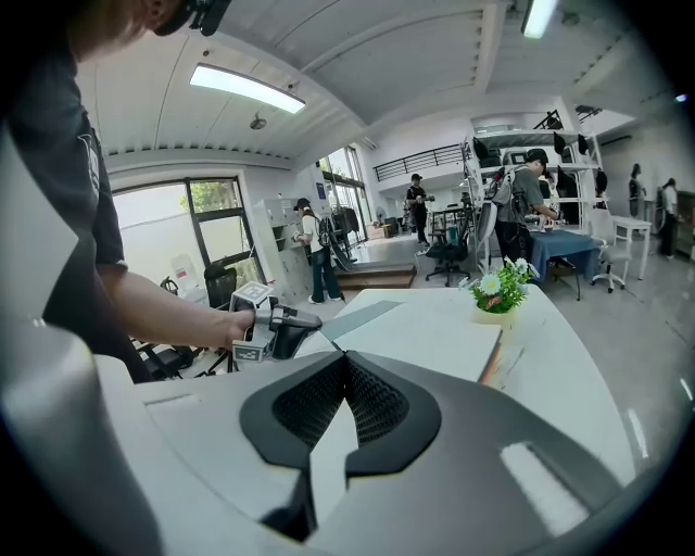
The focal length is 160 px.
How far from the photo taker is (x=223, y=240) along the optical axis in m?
2.442

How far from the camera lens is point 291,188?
10.931ft

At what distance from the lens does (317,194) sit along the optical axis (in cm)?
405.6

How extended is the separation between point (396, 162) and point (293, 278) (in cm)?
572.5

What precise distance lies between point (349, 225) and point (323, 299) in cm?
241.6

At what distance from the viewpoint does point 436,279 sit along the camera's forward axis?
2320 mm

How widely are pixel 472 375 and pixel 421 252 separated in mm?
2911

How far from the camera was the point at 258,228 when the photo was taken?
102.48 inches

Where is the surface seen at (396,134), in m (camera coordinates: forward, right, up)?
(5.077, 1.857, 5.297)

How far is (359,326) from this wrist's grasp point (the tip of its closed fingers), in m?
0.257

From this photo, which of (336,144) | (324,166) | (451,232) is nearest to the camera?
(336,144)

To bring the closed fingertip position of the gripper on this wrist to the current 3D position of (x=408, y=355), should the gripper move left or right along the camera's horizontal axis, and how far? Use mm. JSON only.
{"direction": "right", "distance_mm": 101}

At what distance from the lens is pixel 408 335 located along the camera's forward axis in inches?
11.15

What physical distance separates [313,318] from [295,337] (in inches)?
2.13

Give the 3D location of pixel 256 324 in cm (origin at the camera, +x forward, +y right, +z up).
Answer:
(27.4, -17.0, -9.7)

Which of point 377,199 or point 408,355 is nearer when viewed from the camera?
point 408,355

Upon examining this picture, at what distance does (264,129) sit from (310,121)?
73.0 centimetres

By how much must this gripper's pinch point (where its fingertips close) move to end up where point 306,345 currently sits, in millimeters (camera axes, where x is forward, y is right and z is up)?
(343, -115, -163)

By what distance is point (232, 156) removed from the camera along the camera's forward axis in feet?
6.908

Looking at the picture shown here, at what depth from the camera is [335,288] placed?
2.571 m

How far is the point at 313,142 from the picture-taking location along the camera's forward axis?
9.050ft

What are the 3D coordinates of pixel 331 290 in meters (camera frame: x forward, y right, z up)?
(2.570, -0.264, -0.291)

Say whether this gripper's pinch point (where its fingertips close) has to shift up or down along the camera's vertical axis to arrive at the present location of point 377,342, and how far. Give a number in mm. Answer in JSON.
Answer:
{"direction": "down", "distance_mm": 76}

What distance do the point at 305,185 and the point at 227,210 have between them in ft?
6.457

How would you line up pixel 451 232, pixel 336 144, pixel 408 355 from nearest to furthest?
1. pixel 408 355
2. pixel 336 144
3. pixel 451 232

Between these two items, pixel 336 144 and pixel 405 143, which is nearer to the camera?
pixel 336 144

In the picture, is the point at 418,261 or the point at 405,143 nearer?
the point at 418,261
